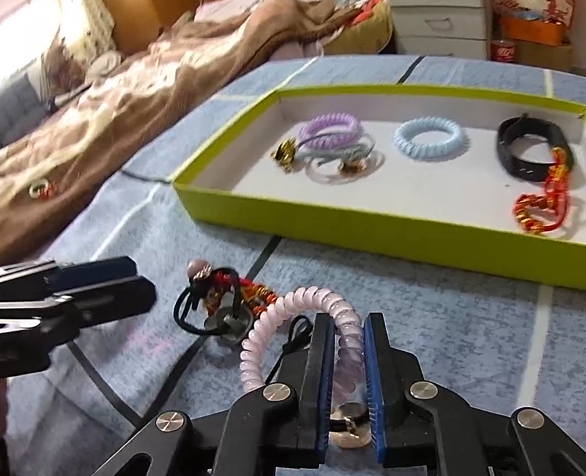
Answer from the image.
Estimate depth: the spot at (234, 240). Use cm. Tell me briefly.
The depth of the spot at (234, 240) is 22.5 cm.

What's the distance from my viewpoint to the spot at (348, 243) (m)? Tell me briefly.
In this image, the depth of the spot at (348, 243) is roughly 0.182 m.

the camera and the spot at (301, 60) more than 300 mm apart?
yes

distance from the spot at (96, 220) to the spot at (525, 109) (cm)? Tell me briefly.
Taking depth into account, the spot at (96, 220) and the spot at (525, 109) are 38.9 cm apart.

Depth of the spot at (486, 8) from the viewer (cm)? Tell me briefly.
In camera coordinates, the spot at (486, 8) has a depth of 93.5 cm.

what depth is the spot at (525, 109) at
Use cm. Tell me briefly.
Looking through the camera, the spot at (525, 109) is about 20.2 cm away.

